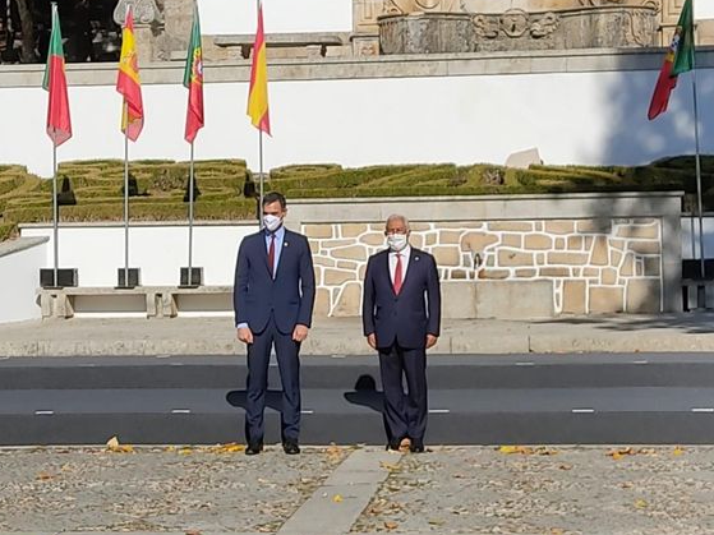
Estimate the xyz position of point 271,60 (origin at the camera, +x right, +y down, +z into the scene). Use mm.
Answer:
(-1380, -3339, 27395)

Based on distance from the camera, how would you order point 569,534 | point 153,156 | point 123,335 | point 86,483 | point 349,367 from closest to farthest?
point 569,534 < point 86,483 < point 349,367 < point 123,335 < point 153,156

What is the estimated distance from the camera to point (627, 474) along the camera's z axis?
10572 mm

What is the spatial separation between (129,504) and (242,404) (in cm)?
313

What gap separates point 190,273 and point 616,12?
34.5 feet

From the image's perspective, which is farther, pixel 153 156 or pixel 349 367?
pixel 153 156

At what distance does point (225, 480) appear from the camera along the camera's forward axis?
1071 cm

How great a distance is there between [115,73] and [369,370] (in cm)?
1318

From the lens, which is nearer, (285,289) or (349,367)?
(285,289)

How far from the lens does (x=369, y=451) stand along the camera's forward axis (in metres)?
11.7

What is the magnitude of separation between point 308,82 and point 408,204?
716 cm

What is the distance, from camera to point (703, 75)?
24786 mm

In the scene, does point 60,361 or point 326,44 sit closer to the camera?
point 60,361

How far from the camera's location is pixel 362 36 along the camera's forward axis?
28965 millimetres

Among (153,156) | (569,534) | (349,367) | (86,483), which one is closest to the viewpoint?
(569,534)

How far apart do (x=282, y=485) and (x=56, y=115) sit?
11.9 meters

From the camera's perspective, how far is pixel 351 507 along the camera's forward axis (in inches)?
381

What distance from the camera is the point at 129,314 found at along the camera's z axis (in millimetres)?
19731

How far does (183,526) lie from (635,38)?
19.5m

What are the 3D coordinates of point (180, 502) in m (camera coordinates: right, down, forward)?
(-1.04, 1.38, 10.02)

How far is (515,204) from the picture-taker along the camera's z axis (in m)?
18.8

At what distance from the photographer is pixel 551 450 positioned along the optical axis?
1153 cm

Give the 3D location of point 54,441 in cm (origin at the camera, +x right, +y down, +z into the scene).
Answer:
(-219, 126, 1233)
